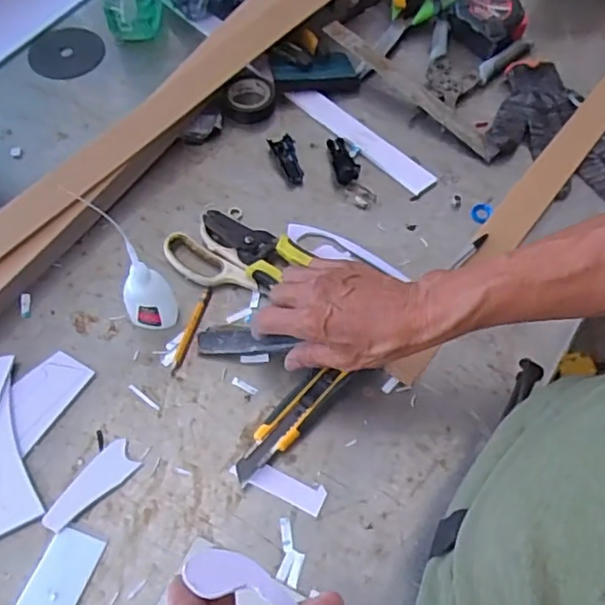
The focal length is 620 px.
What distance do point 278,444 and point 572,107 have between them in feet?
1.684

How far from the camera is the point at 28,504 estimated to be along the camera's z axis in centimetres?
47.7

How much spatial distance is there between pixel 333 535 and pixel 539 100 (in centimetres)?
52.4

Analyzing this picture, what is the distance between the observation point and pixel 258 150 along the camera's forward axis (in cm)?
67.2

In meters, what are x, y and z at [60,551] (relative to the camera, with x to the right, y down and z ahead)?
(-0.181, 0.186, 0.462)

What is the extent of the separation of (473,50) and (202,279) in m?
0.444

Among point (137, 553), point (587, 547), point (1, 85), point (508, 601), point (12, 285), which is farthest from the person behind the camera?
point (1, 85)

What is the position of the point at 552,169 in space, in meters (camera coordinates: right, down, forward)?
(0.266, -0.141, 0.655)

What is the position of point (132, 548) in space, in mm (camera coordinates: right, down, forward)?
(-129, 187, 469)

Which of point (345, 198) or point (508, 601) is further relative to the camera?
point (345, 198)

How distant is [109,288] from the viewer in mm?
582

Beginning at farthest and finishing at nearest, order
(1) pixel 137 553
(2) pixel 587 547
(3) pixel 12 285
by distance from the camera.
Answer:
(3) pixel 12 285, (1) pixel 137 553, (2) pixel 587 547

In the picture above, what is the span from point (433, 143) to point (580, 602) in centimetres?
52.5

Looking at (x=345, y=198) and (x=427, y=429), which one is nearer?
(x=427, y=429)

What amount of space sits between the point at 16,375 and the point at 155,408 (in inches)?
5.02

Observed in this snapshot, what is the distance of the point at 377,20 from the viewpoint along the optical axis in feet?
2.582

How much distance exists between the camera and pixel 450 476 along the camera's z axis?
500 mm

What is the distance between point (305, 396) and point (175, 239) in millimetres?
207

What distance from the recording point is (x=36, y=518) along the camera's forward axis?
1.549ft

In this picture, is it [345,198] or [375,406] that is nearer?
[375,406]

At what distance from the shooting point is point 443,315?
0.435m

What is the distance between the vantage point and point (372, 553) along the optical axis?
469 millimetres

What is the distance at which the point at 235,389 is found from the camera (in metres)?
0.532
